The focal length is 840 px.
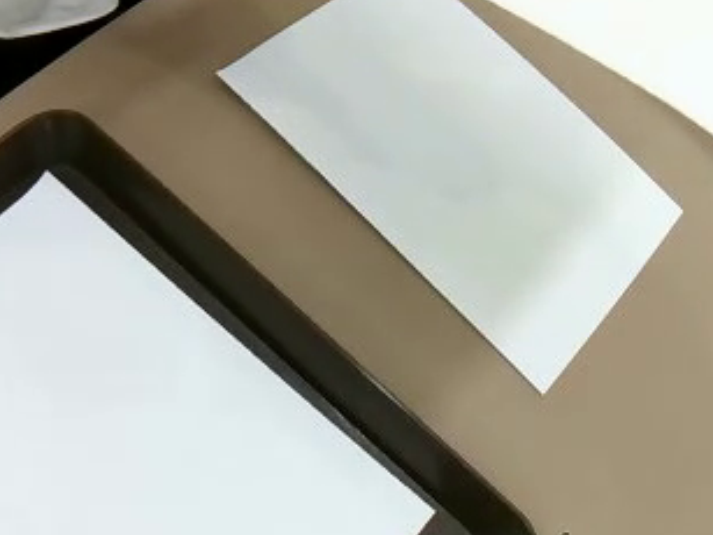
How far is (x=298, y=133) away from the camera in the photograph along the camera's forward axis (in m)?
0.540

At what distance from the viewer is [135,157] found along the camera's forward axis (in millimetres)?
499

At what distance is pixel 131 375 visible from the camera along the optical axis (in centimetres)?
43.8

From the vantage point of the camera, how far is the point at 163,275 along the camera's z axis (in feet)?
1.533

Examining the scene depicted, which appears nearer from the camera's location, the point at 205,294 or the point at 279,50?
the point at 205,294

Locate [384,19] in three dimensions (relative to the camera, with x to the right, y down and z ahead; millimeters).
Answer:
(23, -185, 609)

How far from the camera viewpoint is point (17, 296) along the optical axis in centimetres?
43.6

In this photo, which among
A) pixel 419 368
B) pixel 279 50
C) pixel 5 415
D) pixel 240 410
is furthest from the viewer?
pixel 279 50

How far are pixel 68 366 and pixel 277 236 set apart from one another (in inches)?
5.86

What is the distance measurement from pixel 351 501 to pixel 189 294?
0.484ft

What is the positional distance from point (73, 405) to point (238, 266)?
118mm

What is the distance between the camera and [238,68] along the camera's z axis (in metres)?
0.549

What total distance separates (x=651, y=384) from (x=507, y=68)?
0.258 meters

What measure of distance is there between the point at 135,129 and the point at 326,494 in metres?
0.252

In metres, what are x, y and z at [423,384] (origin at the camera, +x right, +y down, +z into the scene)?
(0.040, 0.069, 0.492)

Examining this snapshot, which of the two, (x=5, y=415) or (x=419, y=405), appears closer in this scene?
(x=5, y=415)

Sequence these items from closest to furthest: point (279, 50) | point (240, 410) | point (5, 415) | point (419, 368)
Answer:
point (5, 415) < point (240, 410) < point (419, 368) < point (279, 50)

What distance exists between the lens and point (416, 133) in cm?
57.0

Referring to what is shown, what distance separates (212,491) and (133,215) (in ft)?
0.548

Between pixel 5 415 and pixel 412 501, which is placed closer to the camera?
pixel 5 415

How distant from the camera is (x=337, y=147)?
54.5 cm

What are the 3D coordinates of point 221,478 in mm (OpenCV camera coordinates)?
(-71, 111, 429)

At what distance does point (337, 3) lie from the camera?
0.604m
